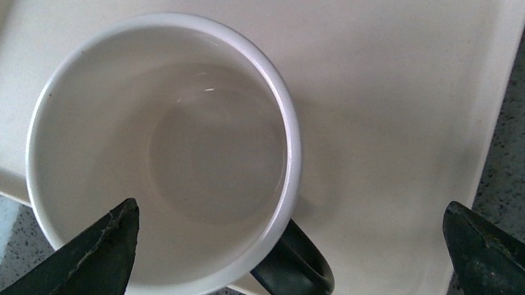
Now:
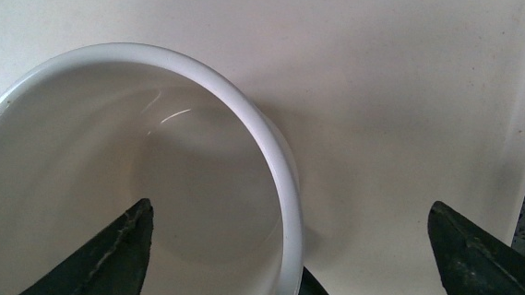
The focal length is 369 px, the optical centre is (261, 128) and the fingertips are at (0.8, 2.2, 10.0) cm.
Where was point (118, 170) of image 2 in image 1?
[141, 133]
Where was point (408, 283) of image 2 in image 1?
[384, 248]
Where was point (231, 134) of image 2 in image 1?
[240, 110]
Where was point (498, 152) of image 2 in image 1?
[462, 138]
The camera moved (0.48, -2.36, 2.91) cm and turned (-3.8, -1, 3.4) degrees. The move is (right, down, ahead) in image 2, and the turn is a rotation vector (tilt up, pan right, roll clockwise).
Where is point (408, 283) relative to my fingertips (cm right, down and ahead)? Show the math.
Same point in image 1: (384, 248)
Lens distortion: small
With the camera's turn undone = (384, 248) rotated by (3.8, 1, -3.4) degrees = (395, 215)
Disparity in y = 215 - 283 = -68 px
Pixels from centre = 215 - 128 = 87 px
Depth = (focal length · move down - pixels from centre · move ahead) / disparity = (369 · (-2.36) - 87 · 2.91) / (-68) = (-870.84 - 253.17) / (-68) = -1124.01 / (-68) = 16.5 cm
Right of the camera = (x - centre x) · depth / focal length = (408 - 261) · 16.5 / 369 = 6.6 cm
Down from the camera = (y - centre y) · depth / focal length = (283 - 128) · 16.5 / 369 = 6.9 cm
Offset = (right, down, depth) - fingertips = (6.6, 6.9, 16.5) - (0.8, 2.2, 10.0) = (5.8, 4.7, 6.5) cm
Between the fingers? no
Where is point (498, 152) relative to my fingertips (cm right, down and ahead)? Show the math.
Same point in image 1: (462, 138)
Lens distortion: small
With the camera's turn undone = (462, 138) rotated by (3.8, 1, -3.4) degrees = (470, 101)
Disparity in y = 101 - 152 = -51 px
Pixels from centre = 101 - 128 = -27 px
Depth = (focal length · move down - pixels from centre · move ahead) / disparity = (369 · (-2.36) - (-27) · 2.91) / (-51) = (-870.84 - (-78.57)) / (-51) = -792.27 / (-51) = 15.5 cm
Right of the camera = (x - centre x) · depth / focal length = (498 - 261) · 15.5 / 369 = 10.0 cm
Down from the camera = (y - centre y) · depth / focal length = (152 - 128) · 15.5 / 369 = 1.0 cm
Offset = (right, down, depth) - fingertips = (10.0, 1.0, 15.5) - (0.8, 2.2, 10.0) = (9.2, -1.2, 5.5) cm
Between the fingers? no
